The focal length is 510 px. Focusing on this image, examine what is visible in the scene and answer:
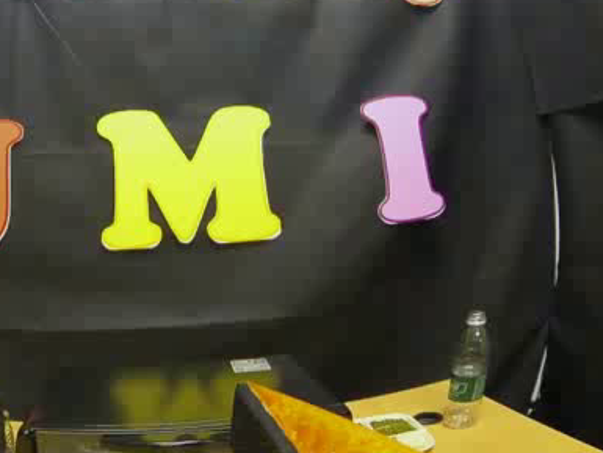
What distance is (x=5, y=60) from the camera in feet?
2.520

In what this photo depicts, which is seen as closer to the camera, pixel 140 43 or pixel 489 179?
pixel 140 43

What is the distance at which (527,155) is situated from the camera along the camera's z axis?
1.147m

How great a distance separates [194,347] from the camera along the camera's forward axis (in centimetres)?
89.0

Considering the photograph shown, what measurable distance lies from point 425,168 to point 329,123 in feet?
0.774

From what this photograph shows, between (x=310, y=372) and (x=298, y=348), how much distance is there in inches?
2.56

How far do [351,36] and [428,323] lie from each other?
2.298ft

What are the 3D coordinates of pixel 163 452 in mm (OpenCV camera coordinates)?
(-112, 248, 423)

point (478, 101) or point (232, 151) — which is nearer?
point (232, 151)

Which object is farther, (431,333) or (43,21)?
(431,333)

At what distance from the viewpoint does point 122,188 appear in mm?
854

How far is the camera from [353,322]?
99.7 cm

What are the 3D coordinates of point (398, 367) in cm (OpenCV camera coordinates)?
(22.7, 34.0, 103.8)

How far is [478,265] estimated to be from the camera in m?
1.102

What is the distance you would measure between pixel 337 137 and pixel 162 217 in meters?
0.389

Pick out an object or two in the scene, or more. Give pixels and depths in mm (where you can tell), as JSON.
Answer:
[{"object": "small sectioned dish", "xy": [395, 427], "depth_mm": 723}, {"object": "clear bottle", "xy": [469, 369]}]

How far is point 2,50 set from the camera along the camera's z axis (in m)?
0.764

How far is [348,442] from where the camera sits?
116 millimetres
